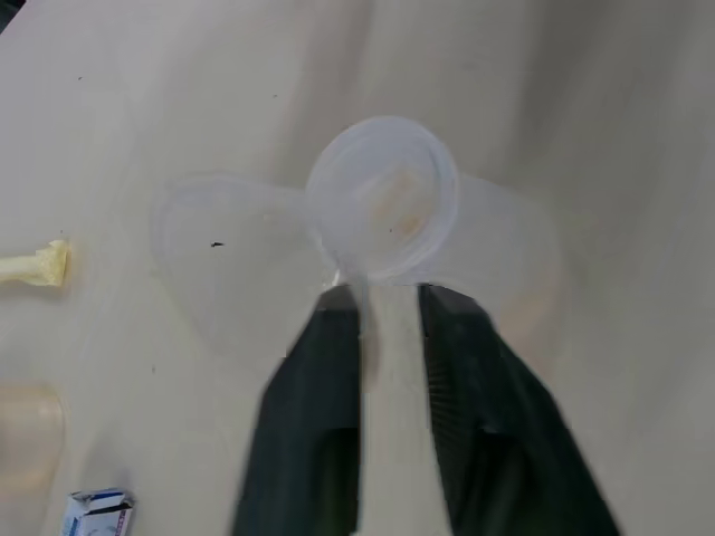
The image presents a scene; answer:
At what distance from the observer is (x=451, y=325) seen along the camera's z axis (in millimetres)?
74

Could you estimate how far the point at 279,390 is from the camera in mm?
67

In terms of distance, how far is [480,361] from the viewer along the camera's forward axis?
6.8 centimetres

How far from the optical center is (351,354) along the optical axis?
68 millimetres
